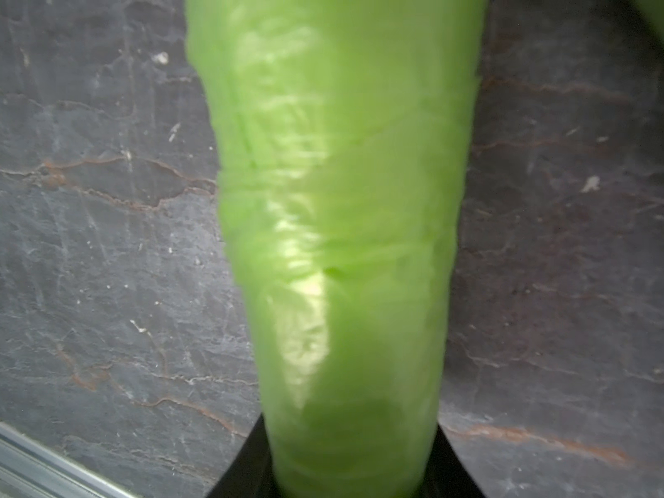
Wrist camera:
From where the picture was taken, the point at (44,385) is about 16.2 cm away.
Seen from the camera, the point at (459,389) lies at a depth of 10.6 cm.
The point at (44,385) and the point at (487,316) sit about 22.8 cm from each other.
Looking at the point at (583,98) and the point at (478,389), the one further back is the point at (478,389).
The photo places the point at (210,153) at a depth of 9.9 cm.
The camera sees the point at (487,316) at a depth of 9.4 cm.
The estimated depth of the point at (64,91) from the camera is 10.4 cm.
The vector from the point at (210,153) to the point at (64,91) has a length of 5.9 cm.
